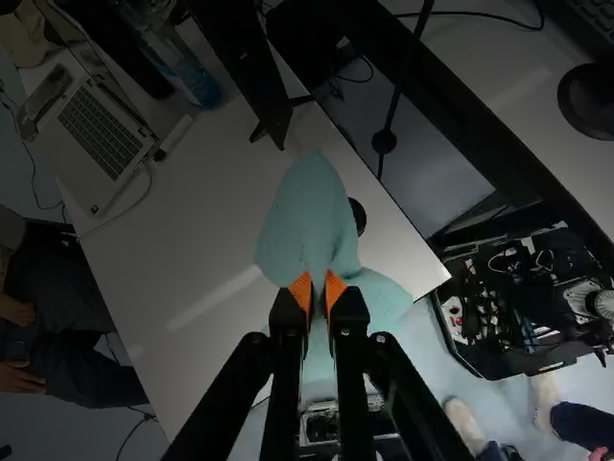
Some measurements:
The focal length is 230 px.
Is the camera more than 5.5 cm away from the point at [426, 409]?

yep

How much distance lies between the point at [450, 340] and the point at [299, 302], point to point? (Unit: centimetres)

109.4 cm

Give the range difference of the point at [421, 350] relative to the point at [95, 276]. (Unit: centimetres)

58.6 cm

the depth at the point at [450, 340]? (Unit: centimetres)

98.0 cm

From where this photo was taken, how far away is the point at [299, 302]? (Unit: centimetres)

14.9 cm

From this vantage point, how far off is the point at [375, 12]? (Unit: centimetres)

28.5 cm

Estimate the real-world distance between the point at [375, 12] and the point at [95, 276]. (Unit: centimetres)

67.6 cm

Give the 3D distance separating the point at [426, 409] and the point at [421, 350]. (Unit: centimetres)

115.9 cm

